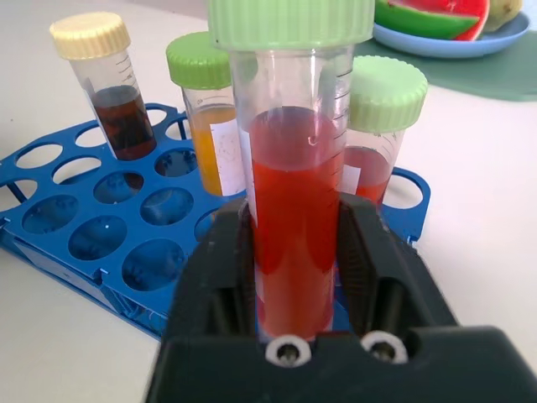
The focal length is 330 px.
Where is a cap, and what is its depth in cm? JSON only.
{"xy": [241, 24], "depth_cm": 6.0}
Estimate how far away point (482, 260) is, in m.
0.196
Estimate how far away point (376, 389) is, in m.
0.044
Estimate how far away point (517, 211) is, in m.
0.222
